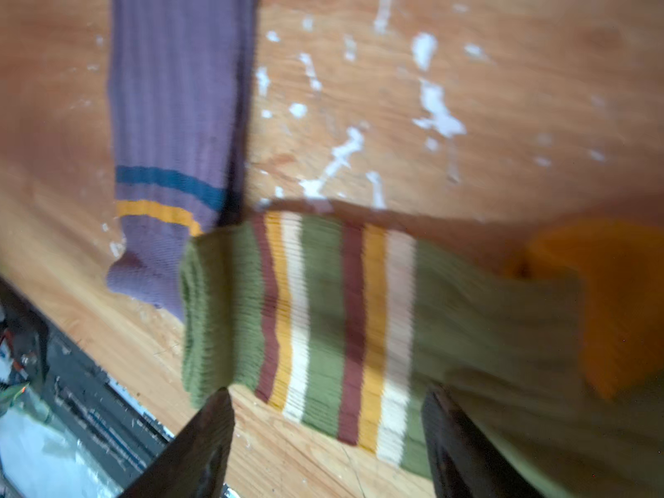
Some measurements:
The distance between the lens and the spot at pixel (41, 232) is 24 centimeters.
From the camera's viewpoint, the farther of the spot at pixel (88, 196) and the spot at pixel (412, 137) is the spot at pixel (88, 196).
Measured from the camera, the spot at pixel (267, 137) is 12 centimeters away.
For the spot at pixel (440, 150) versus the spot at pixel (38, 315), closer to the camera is the spot at pixel (440, 150).
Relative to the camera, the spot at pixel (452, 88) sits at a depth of 9 centimeters.
